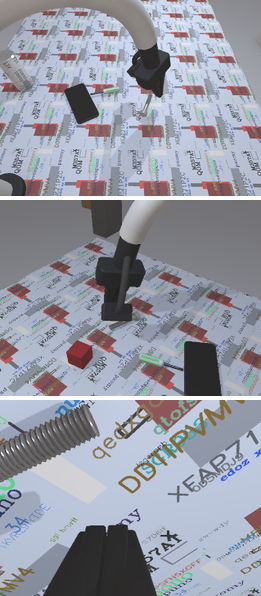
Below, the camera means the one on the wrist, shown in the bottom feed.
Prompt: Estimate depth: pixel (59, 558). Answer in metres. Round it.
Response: about 0.16 m

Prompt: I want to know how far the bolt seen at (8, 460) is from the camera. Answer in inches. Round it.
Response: about 4 in

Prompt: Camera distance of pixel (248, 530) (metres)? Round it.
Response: about 0.18 m

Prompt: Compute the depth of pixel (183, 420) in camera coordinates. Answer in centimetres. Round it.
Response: about 11 cm

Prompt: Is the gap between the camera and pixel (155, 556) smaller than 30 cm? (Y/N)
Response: Y

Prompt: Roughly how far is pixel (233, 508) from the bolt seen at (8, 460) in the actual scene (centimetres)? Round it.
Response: about 13 cm

